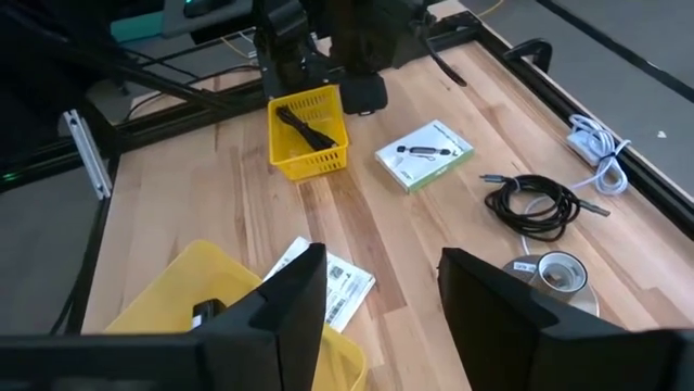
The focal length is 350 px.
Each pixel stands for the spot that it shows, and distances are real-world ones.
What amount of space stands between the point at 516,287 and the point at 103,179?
71.1 centimetres

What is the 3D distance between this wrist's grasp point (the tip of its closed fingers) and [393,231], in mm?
356

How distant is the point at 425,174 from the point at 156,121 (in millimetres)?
541

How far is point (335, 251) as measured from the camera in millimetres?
460

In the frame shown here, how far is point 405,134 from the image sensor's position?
57.0 centimetres

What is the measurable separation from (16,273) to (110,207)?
5.493 ft

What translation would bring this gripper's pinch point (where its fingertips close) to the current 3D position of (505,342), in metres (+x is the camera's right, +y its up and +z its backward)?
(0.019, -0.009, 0.042)

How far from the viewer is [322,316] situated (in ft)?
0.312

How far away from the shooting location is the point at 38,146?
70.5 centimetres

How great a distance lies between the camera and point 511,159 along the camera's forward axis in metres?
0.501

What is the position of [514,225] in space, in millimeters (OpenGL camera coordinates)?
(192, -33, -420)

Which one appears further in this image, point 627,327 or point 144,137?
point 144,137

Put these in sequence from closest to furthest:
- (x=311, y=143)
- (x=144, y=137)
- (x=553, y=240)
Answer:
(x=553, y=240)
(x=311, y=143)
(x=144, y=137)

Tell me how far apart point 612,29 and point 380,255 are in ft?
7.917

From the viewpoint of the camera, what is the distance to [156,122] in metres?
0.690

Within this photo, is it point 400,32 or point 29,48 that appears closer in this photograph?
point 400,32

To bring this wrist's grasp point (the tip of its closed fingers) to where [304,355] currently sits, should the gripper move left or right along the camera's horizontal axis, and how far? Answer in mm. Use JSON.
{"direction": "left", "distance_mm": 21}

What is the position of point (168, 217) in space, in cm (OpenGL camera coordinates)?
(-29.0, -3.2, -54.7)

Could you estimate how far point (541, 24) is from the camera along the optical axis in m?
2.191

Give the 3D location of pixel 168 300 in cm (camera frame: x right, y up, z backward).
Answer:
(-22.1, -12.2, -41.5)

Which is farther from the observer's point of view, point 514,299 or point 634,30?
point 634,30

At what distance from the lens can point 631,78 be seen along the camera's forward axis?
5.807ft

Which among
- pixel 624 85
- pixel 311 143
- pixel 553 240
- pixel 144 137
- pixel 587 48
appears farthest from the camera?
pixel 587 48

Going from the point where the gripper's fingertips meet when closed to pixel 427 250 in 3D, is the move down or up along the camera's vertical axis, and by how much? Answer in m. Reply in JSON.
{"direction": "down", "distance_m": 0.047}

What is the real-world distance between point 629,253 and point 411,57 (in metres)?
0.331

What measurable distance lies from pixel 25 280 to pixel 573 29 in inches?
126.86

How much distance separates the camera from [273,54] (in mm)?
602
